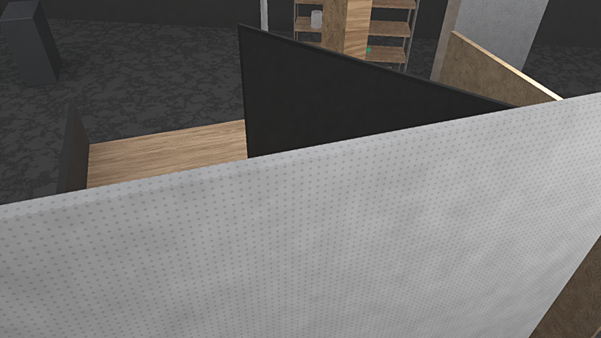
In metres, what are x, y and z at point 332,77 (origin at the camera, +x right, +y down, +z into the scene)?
(0.058, -0.168, 0.779)

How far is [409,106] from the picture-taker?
71.7 cm

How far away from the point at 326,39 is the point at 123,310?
235.2cm

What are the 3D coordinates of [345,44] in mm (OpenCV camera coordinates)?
(254, -697, 2378)

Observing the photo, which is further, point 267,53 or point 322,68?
point 267,53

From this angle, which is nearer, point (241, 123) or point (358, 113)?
point (358, 113)

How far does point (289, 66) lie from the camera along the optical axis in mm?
825

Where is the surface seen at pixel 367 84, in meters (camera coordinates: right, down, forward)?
(0.118, -0.148, 0.742)

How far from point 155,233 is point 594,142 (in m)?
0.60

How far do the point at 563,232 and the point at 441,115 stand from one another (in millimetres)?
316

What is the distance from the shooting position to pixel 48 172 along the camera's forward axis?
257.5 centimetres

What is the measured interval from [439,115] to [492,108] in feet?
0.28

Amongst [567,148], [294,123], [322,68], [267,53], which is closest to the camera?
[567,148]

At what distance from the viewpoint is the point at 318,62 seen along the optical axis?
77.9cm

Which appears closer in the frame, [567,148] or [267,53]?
[567,148]

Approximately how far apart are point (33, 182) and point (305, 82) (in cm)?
231.8

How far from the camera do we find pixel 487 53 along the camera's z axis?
1.43 meters

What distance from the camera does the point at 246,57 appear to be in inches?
34.60

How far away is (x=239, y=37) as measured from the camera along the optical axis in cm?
86.1

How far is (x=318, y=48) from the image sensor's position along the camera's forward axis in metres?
0.76

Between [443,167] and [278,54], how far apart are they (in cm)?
43.1

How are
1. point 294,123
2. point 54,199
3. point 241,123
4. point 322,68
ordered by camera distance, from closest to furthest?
point 54,199
point 322,68
point 294,123
point 241,123

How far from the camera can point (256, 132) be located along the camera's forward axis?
98.8 cm
